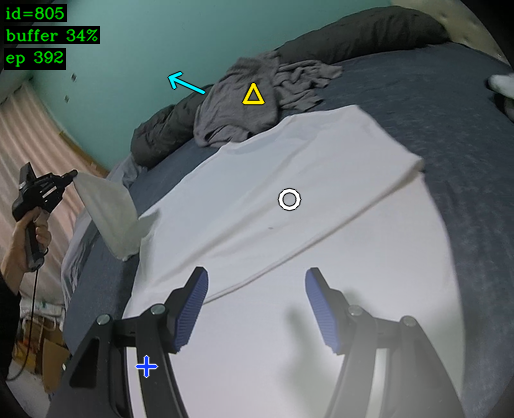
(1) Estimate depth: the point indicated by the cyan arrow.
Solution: roughly 0.921 m
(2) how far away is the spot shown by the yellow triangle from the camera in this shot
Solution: roughly 0.476 m
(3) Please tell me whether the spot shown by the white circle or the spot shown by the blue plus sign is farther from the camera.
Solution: the spot shown by the white circle
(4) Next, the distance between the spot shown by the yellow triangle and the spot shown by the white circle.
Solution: roughly 0.411 m
